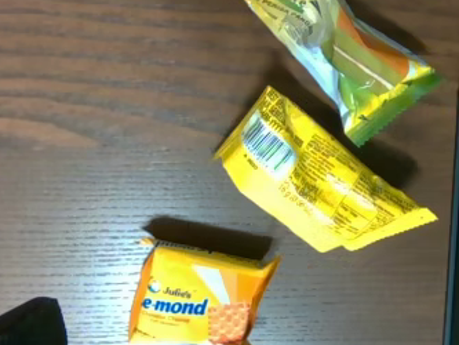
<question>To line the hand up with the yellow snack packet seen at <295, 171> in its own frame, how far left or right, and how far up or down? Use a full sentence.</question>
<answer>The sideways and vertical offset from the gripper's axis to the yellow snack packet seen at <295, 171> is 15 mm right and 27 mm down.</answer>
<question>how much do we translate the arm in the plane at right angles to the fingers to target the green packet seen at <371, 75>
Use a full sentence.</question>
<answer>Pointing the fingers straight at the green packet seen at <371, 75> calls for a shift of 50 mm right and 17 mm up.</answer>
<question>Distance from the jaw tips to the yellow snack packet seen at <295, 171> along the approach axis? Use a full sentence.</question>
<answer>The axial distance from the jaws to the yellow snack packet seen at <295, 171> is 124 mm.</answer>
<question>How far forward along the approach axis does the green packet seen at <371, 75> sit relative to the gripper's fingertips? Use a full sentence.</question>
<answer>To be level with the green packet seen at <371, 75>, the gripper must still advance 138 mm.</answer>
